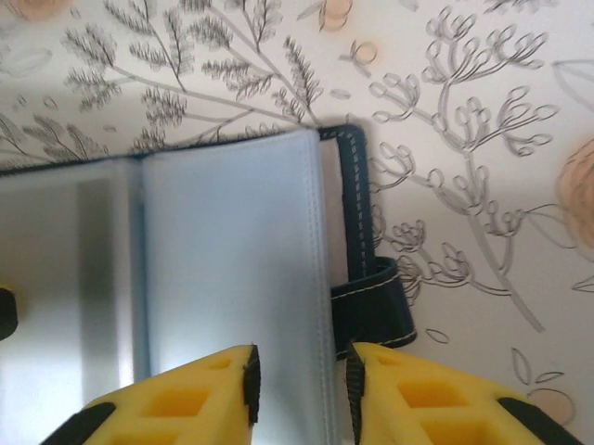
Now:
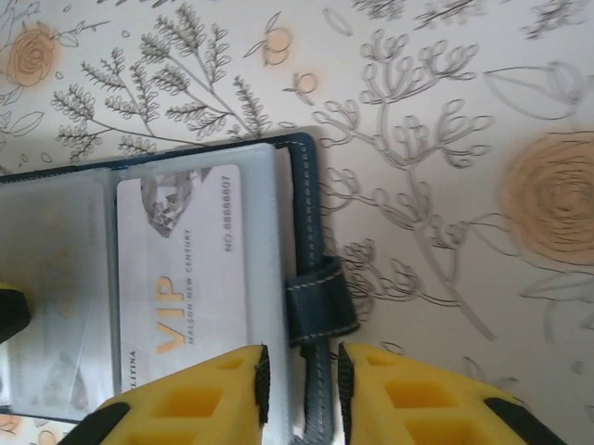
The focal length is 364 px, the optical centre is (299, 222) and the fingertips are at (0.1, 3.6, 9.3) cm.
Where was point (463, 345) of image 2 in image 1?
[511, 336]
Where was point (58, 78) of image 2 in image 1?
[74, 16]
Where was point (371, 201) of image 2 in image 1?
[426, 182]
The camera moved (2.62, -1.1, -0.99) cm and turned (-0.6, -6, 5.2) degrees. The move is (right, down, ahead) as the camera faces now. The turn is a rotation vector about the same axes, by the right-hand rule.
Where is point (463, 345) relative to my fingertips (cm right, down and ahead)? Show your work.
Match in image 1: (511, 336)
Lens distortion: small
With the camera's turn undone = (511, 336) rotated by (0.6, 6, -5.2) degrees = (575, 317)
Disparity in x = 575 - 463 = 112 px
Pixels from centre = 575 - 299 = 276 px
Depth = (focal length * move right - pixels from centre * move ahead) / disparity = (364 * 2.62 - 276 * (-0.99)) / 112 = (953.68 - (-273.24)) / 112 = 1226.92 / 112 = 11.0 cm
Right of the camera = (x - centre x) * depth / focal length = (463 - 299) * 11.0 / 364 = 5.0 cm
Down from the camera = (y - centre y) * depth / focal length = (345 - 222) * 11.0 / 364 = 3.7 cm
From the fingertips = (right, down, depth) - fingertips = (5.0, 3.7, 11.0) - (0.1, 3.6, 9.3) = (4.9, 0.1, 1.7) cm
If I closed now, would that point be between the fingertips? maybe
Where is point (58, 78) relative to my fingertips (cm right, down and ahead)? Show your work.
Match in image 1: (74, 16)
Lens distortion: small
With the camera's turn undone = (74, 16) rotated by (0.6, 6, -5.2) degrees = (106, 42)
Disparity in x = 106 - 58 = 48 px
Pixels from centre = 106 - 299 = -193 px
Depth = (focal length * move right - pixels from centre * move ahead) / disparity = (364 * 2.62 - (-193) * (-0.99)) / 48 = (953.68 - 191.07) / 48 = 762.61 / 48 = 15.9 cm
Right of the camera ≈ -10.7 cm
Down from the camera ≈ -6.4 cm
From the fingertips = (right, down, depth) - fingertips = (-10.7, -6.4, 15.9) - (0.1, 3.6, 9.3) = (-10.8, -10.0, 6.6) cm
If I closed now, would that point be between the fingertips? no
